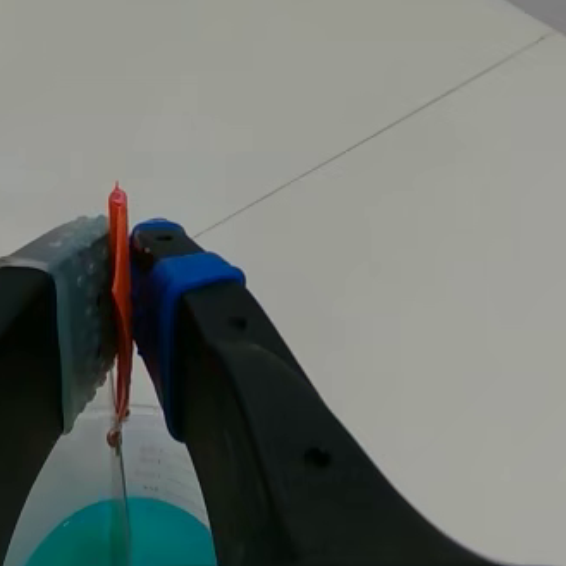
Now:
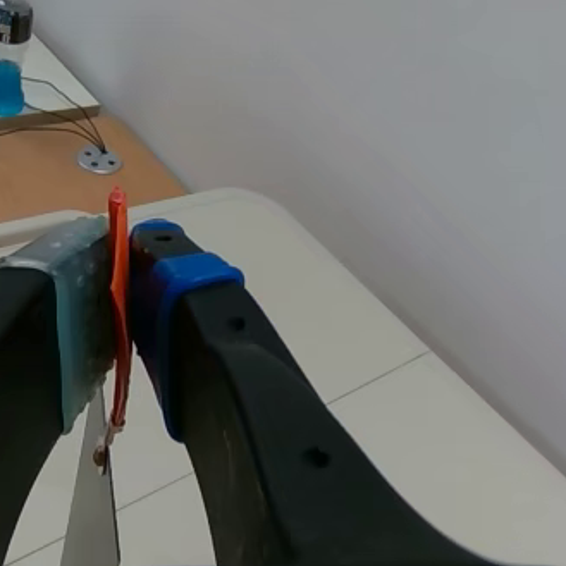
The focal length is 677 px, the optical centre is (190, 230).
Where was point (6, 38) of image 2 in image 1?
out of view
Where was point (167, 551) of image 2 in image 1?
hidden
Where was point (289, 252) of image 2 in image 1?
out of view
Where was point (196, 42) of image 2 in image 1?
out of view
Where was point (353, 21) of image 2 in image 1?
out of view
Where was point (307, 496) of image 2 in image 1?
on the gripper
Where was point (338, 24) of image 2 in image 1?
out of view
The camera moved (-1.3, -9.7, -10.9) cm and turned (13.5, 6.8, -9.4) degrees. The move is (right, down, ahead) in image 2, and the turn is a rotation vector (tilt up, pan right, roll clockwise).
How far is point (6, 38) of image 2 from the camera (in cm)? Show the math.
In image 1: out of view, so can't triangulate
Estimated depth ~ 103.5 cm
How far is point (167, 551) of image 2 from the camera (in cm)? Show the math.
In image 1: hidden, so can't triangulate
Estimated depth ~ 43.0 cm
